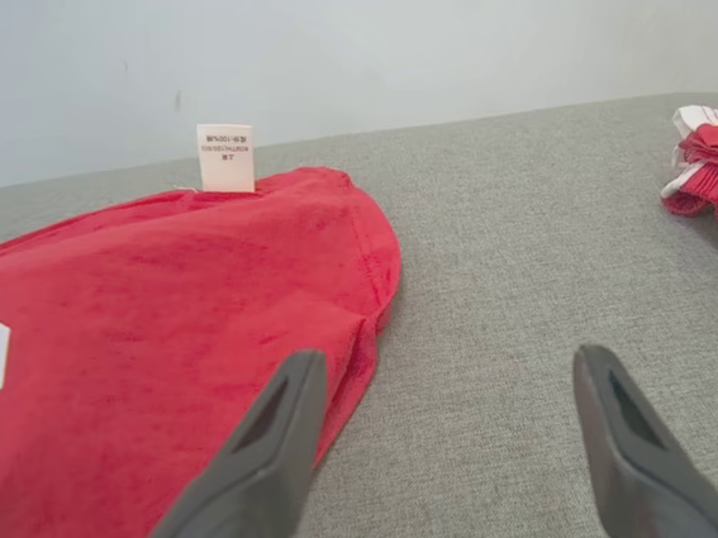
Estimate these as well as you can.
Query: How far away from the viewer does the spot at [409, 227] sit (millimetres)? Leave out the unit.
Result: 317
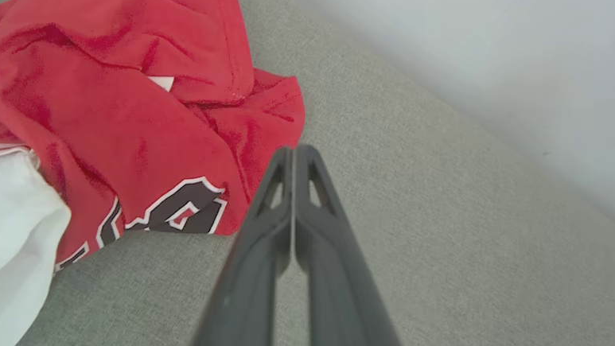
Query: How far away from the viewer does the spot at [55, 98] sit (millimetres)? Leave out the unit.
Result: 232
